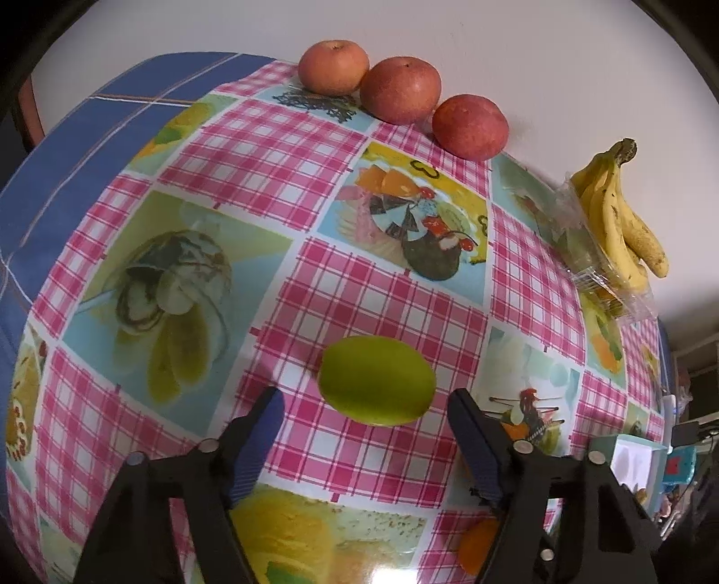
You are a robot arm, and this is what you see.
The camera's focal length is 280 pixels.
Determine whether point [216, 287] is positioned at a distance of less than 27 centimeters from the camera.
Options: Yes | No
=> Yes
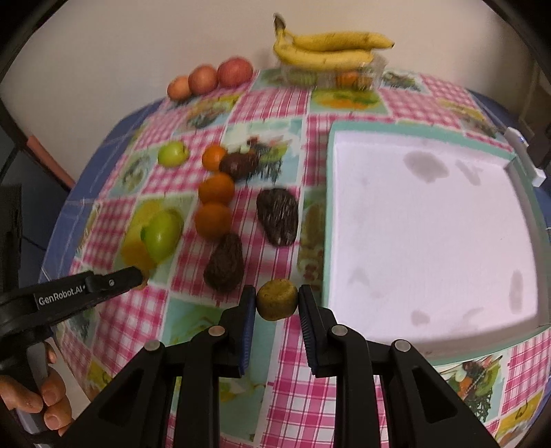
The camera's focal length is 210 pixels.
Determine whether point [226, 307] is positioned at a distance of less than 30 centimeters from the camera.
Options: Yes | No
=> Yes
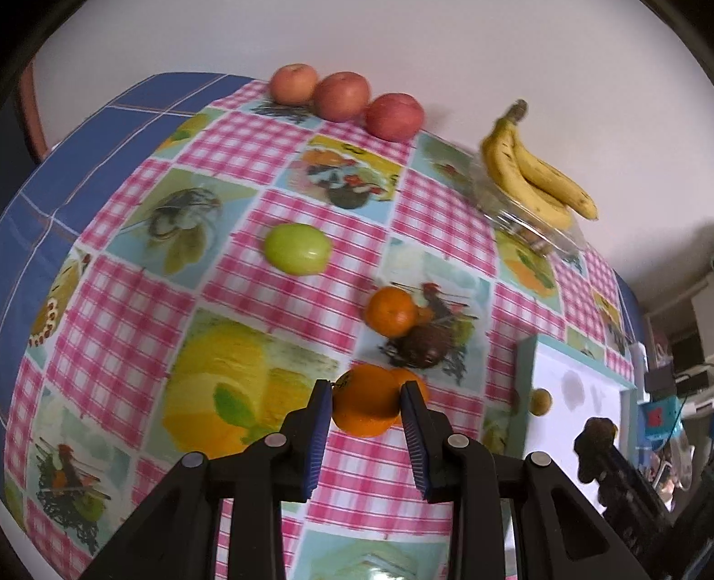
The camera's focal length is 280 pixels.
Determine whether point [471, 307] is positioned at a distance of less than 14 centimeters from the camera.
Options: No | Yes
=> No
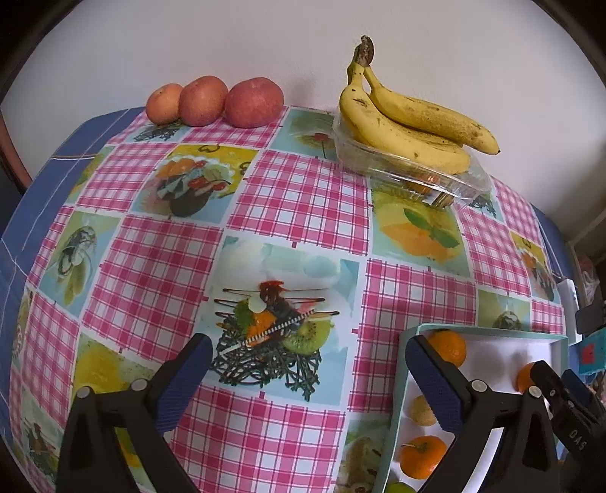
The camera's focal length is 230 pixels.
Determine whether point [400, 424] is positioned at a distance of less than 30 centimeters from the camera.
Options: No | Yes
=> Yes
